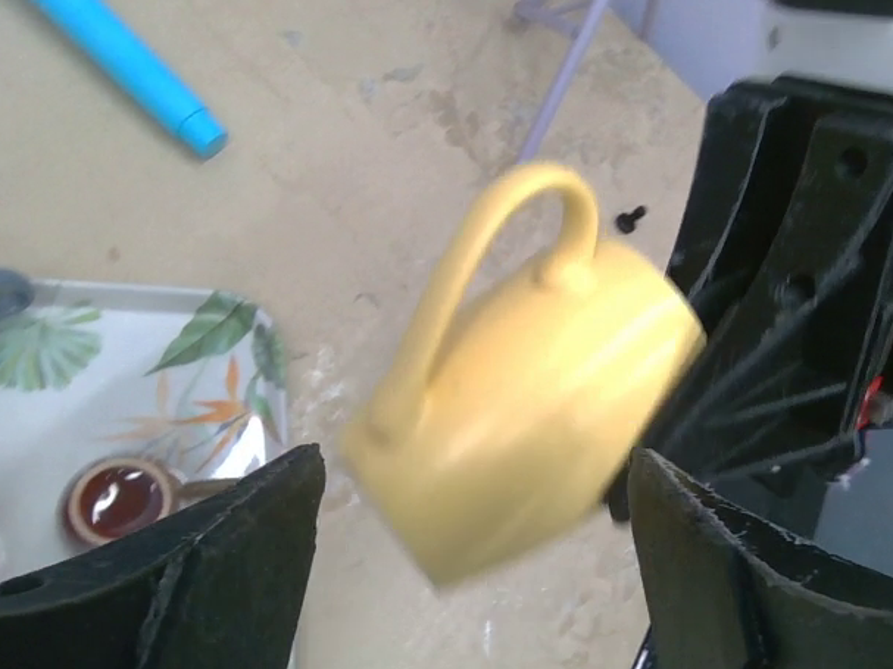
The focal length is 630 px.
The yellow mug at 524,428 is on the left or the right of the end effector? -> Pretty sure it's right.
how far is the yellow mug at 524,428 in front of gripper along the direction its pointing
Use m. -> About 0.021m, forward only.
